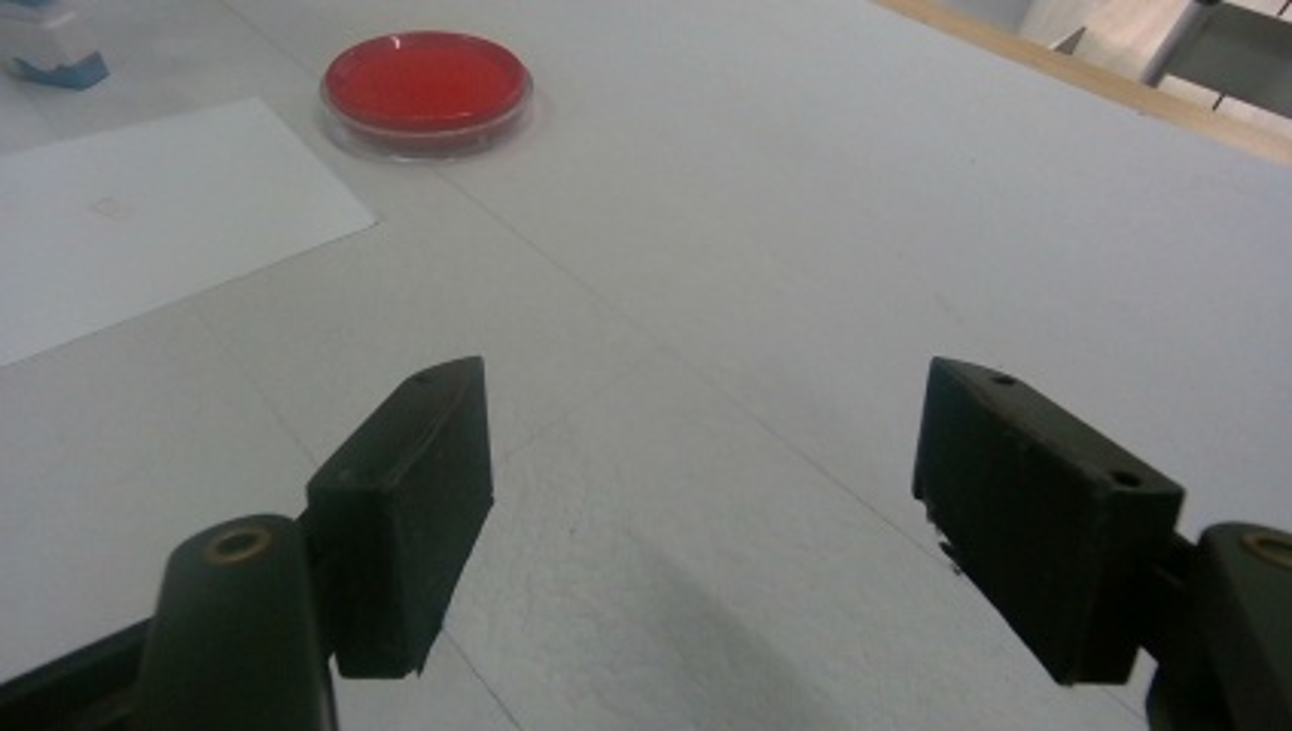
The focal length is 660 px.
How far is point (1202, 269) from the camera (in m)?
0.245
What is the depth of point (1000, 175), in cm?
27.7
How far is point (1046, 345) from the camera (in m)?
0.208
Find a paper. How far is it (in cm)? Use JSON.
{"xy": [150, 208], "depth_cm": 21.1}
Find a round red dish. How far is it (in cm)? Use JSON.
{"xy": [428, 86], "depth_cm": 25.1}
